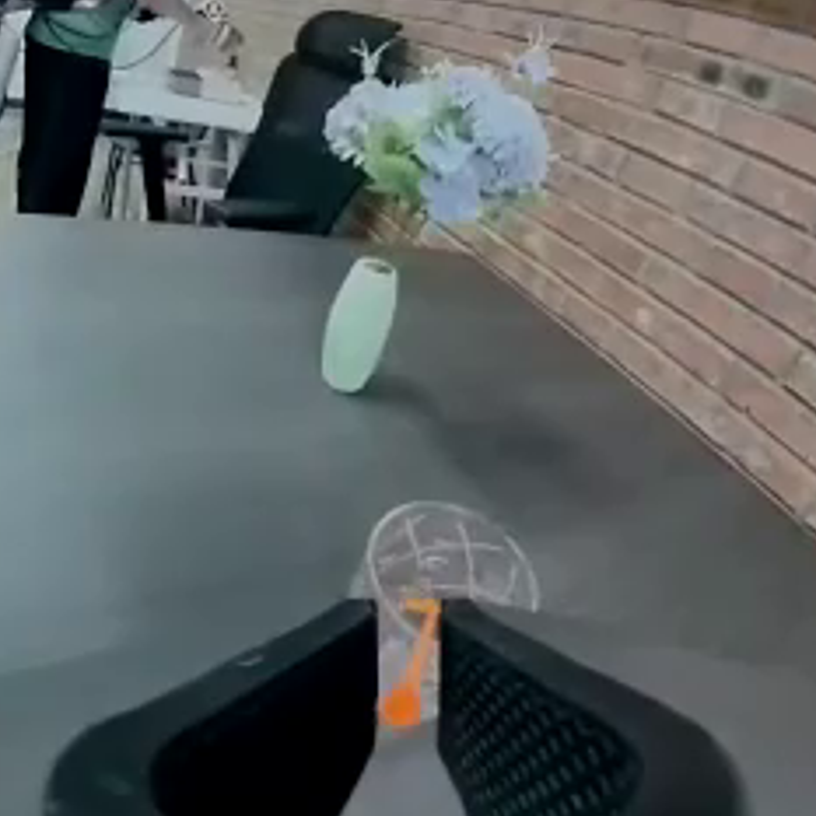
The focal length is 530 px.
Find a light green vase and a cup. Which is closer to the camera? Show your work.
Light green vase: at (358, 330), depth: about 47.3 cm
Cup: at (450, 565), depth: about 28.3 cm
Comparison: 28.3 < 47.3
Closer: cup
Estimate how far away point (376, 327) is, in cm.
47.4
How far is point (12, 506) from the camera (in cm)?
27.0
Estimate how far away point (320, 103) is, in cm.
129.5
